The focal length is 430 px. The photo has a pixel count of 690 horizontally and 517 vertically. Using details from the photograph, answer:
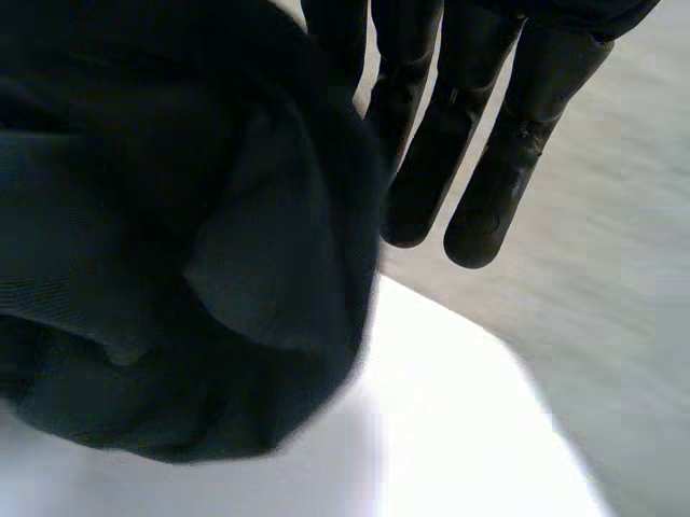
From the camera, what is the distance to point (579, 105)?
41.6cm

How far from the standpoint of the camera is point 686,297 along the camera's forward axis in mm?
446

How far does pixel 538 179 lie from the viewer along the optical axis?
0.439 metres

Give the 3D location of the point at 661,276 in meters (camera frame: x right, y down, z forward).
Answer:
(0.338, 0.023, 0.444)

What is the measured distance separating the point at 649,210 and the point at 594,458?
0.303 m

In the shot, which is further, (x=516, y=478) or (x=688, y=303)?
(x=688, y=303)

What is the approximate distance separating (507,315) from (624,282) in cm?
12.6

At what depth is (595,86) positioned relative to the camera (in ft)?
1.343

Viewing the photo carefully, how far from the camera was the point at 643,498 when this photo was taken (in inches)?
20.18

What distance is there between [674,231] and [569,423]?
24.7cm

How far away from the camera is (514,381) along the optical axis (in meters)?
0.373

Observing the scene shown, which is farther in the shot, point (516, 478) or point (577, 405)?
point (577, 405)

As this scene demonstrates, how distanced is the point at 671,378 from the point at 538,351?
146 millimetres

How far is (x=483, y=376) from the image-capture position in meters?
0.348

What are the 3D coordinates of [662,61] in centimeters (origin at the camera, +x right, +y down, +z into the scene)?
(30.2, -18.2, 39.6)

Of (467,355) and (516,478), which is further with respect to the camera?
(467,355)

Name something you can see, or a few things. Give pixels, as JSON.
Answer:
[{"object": "dark cloth", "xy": [162, 269]}]

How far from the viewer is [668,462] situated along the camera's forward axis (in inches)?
19.52
